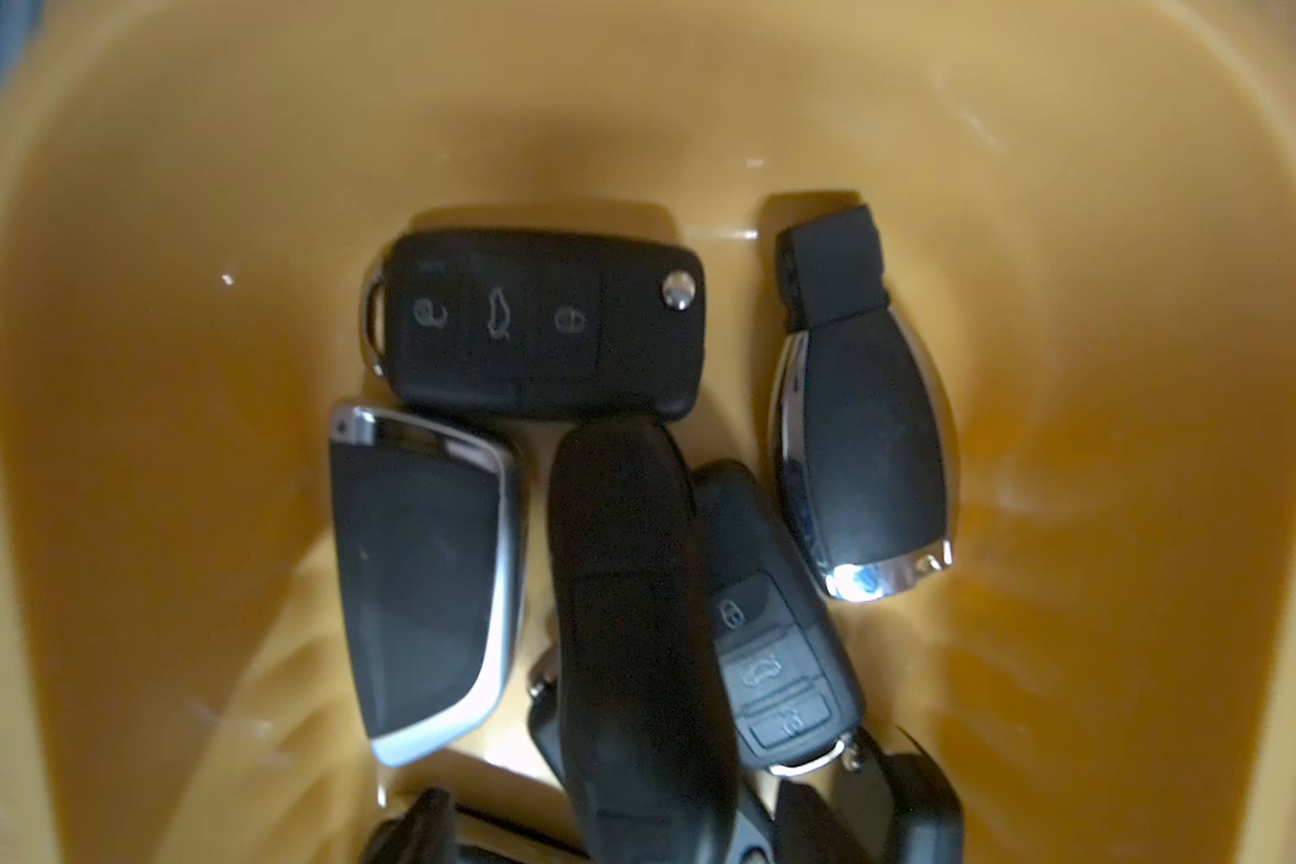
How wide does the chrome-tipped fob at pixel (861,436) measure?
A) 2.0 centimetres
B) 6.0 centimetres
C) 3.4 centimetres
C)
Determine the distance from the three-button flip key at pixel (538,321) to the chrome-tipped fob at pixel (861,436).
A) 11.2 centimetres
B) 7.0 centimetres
B)
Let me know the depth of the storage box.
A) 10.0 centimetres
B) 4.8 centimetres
A)
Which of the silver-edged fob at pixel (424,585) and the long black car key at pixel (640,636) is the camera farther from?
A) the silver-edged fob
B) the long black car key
A)
